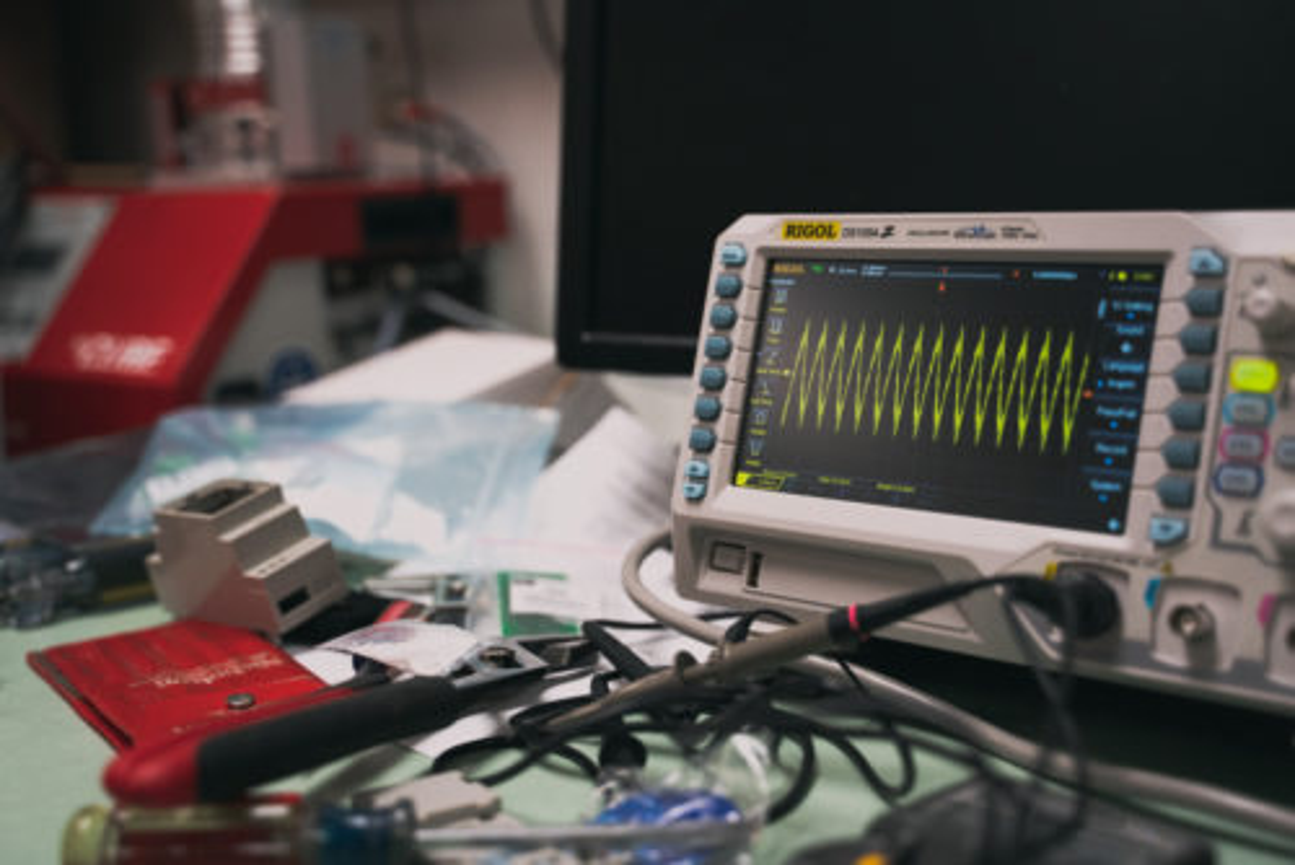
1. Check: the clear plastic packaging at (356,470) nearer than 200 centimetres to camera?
yes
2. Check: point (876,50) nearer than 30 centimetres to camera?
no
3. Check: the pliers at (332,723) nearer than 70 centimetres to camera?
yes
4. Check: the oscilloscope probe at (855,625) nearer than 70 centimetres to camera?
yes
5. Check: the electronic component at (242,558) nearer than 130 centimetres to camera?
yes
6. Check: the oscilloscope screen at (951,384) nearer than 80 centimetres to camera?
yes
